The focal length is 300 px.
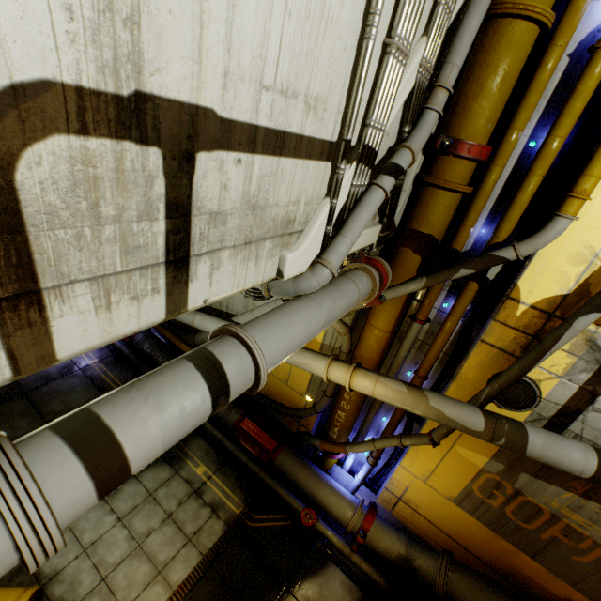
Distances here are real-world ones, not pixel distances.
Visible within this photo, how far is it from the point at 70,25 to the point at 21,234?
0.84 m

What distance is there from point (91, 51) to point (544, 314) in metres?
6.26

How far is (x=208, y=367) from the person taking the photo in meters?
2.13

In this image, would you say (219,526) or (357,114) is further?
(219,526)

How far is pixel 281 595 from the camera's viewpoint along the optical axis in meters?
6.49

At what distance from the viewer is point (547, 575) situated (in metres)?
6.30

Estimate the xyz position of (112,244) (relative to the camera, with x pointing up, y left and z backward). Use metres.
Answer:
(0.30, 1.02, -1.62)

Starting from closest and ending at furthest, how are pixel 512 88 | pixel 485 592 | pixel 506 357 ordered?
pixel 512 88
pixel 506 357
pixel 485 592

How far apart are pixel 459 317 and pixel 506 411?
78.8 inches

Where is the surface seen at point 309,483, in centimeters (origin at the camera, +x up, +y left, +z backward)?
(-486, -24, -800)

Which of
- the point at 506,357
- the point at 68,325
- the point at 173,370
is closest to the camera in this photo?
the point at 68,325

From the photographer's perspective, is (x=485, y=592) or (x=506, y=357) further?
(x=485, y=592)

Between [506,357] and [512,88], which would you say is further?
[506,357]

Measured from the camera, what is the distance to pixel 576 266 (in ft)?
14.9

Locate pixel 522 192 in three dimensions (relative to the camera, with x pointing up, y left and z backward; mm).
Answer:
(1672, -3453, -4672)

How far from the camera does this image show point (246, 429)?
8867 millimetres

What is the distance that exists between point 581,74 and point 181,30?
5.30 metres

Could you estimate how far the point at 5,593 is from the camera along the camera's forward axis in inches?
205

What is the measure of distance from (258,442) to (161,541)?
3030mm

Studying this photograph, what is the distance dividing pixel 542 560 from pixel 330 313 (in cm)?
762

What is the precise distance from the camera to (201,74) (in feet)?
5.27

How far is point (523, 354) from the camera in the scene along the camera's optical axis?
499 centimetres

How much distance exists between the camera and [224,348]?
7.58 ft
